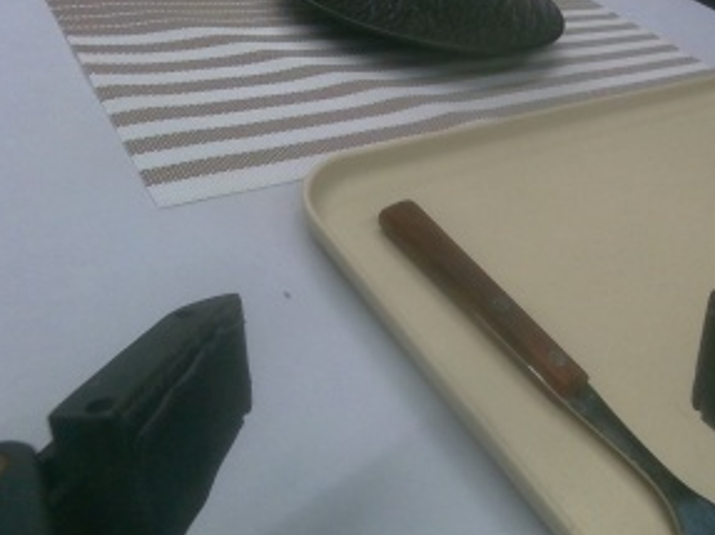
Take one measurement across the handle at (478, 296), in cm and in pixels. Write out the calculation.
True size ≈ 9.5 cm
Edges: (390, 208), (575, 393)
Size in the image = √((575 − 390)² + (393 − 208)²) = 262 px
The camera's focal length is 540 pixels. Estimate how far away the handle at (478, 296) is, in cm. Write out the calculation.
Distance = focal length × true size / size in the image = 540 × 9.5 / 262 = 19.6 cm
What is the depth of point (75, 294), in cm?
16.6
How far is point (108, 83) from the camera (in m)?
0.253
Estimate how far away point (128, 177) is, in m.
0.209
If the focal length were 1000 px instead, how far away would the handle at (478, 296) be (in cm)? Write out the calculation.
Distance = focal length × true size / size in the image = 1000 × 9.5 / 262 = 36.3 cm
